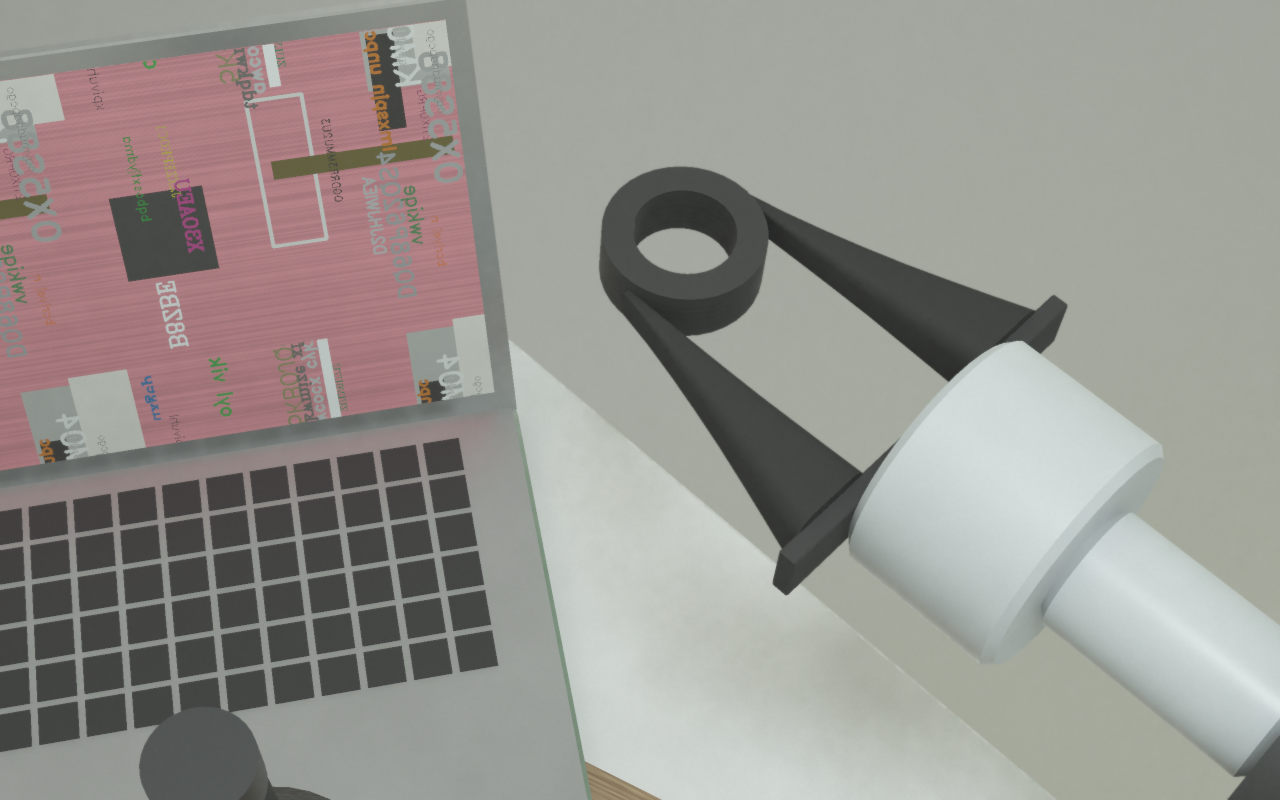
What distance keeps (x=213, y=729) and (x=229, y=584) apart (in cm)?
34.8

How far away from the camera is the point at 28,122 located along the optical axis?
806mm

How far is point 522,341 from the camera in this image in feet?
6.16

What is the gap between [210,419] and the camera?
892mm

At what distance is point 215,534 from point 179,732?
362 mm

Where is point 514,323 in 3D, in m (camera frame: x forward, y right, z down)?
(1.886, -0.115, -0.070)

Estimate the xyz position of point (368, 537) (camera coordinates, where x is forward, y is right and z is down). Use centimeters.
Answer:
(88.1, -11.6, 5.9)

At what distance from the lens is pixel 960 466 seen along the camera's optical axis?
556mm

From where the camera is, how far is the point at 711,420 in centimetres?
59.8

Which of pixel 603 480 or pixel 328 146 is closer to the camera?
pixel 328 146

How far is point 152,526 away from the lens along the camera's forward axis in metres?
0.88

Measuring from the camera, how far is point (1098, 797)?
1.65m

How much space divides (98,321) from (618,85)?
4.033 feet

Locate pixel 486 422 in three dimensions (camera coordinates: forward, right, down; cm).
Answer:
(91.3, -6.8, 1.0)

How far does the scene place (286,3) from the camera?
2.09 meters

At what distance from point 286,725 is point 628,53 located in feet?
4.33

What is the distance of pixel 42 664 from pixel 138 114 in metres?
0.23

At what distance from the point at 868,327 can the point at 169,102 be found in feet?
3.77

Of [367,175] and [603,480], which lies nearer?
[367,175]

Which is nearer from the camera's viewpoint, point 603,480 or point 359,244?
point 359,244

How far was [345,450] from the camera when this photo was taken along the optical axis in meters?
0.91
